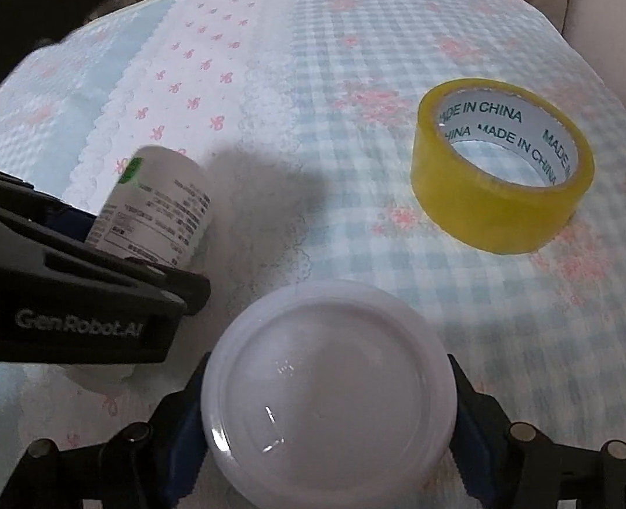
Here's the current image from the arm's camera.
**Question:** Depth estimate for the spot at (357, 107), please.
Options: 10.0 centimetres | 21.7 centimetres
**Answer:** 21.7 centimetres

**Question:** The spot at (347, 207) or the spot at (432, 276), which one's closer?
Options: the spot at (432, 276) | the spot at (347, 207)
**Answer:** the spot at (432, 276)

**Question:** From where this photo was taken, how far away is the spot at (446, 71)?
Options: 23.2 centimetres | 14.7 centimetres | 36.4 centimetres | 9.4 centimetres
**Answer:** 23.2 centimetres

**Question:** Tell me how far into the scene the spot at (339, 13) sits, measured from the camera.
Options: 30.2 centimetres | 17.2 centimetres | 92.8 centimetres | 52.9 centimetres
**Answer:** 30.2 centimetres

